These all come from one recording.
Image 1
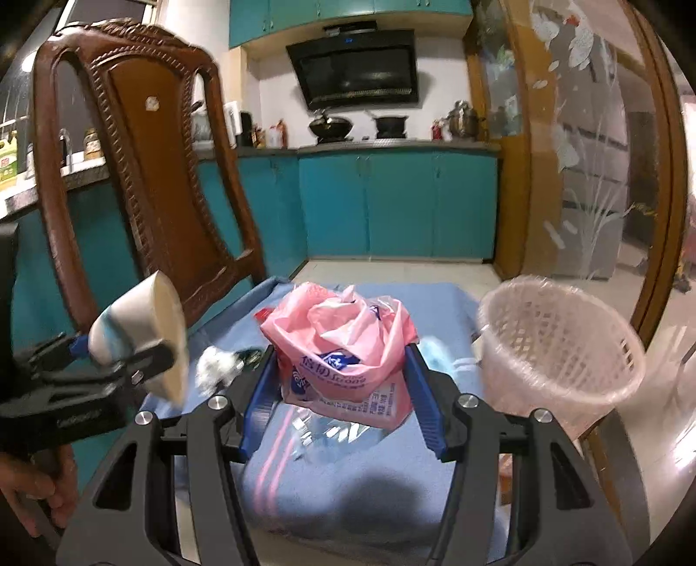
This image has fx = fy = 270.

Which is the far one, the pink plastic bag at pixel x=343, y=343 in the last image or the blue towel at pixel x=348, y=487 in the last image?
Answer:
the blue towel
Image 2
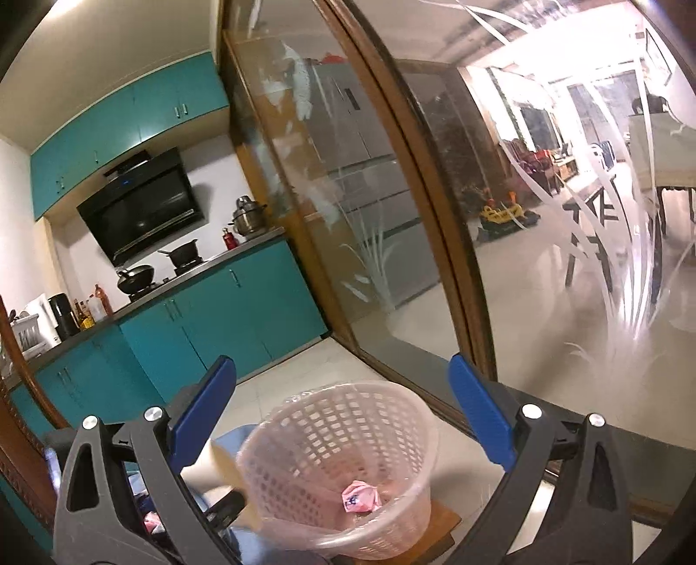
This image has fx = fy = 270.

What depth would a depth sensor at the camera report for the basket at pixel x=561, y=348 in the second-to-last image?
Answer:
about 36.0 cm
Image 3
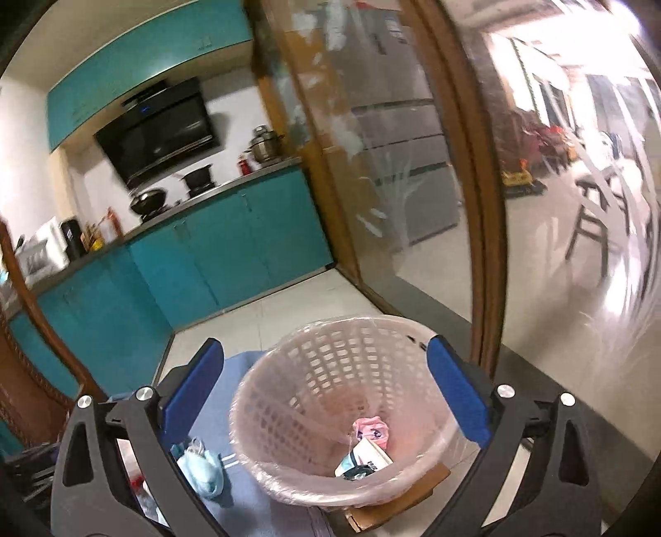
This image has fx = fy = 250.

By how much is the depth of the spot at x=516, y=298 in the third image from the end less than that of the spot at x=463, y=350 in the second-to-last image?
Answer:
15.5 cm
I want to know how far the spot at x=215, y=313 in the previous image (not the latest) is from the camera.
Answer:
about 148.5 cm
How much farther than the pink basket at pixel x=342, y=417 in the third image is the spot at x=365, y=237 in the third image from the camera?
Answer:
about 62.3 cm
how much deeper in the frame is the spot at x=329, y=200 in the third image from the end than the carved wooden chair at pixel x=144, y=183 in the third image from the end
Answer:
about 138.9 cm
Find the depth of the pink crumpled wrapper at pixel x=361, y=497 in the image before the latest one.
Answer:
about 36.0 cm
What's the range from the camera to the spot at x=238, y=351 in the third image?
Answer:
about 121.2 cm
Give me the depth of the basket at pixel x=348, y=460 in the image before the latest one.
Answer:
about 42.2 cm
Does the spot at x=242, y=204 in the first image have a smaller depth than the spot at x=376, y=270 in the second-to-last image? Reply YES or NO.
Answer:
YES
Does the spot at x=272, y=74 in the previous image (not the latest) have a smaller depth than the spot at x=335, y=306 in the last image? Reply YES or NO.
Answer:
YES
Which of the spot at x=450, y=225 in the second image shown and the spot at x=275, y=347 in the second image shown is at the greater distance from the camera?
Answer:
the spot at x=275, y=347 in the second image shown
